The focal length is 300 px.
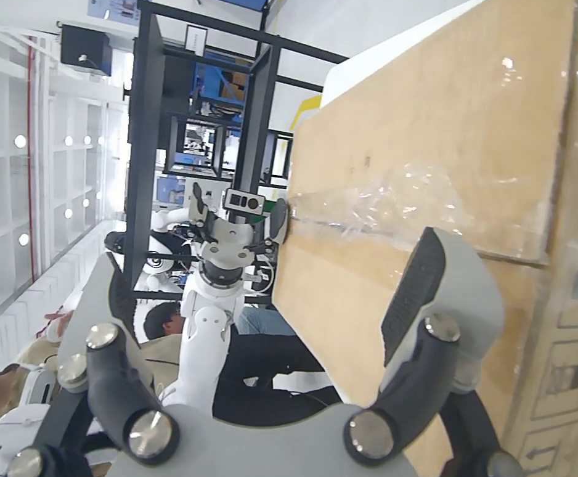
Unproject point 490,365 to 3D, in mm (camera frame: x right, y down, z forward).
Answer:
(81, 53, 124)

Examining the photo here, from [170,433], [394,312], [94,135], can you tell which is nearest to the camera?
[170,433]

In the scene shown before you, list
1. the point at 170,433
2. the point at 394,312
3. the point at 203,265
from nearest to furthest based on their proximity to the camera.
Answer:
1. the point at 170,433
2. the point at 394,312
3. the point at 203,265

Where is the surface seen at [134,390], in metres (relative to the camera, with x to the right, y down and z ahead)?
(-0.036, 0.035, 0.068)

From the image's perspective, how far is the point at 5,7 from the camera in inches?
90.36

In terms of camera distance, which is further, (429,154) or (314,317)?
(314,317)

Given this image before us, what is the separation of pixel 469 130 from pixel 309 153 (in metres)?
0.20

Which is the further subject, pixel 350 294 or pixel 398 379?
pixel 350 294

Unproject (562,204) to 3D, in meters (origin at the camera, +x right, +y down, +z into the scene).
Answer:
(0.097, -0.011, 0.103)

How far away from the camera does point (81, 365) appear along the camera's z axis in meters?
0.07

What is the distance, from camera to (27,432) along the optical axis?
1.447ft

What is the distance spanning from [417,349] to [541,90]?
0.11m

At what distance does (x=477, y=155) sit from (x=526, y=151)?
22 mm

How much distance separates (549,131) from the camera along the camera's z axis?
0.344ft

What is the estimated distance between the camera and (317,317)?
282 mm

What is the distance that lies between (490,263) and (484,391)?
0.172ft

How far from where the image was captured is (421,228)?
16.6cm

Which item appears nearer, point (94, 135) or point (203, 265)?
point (203, 265)

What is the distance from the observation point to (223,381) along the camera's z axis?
0.97 m

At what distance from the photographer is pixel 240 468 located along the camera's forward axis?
0.05m

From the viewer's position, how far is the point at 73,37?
258.0cm

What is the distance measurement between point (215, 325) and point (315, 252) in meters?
0.26

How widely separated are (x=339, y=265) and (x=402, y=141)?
111mm
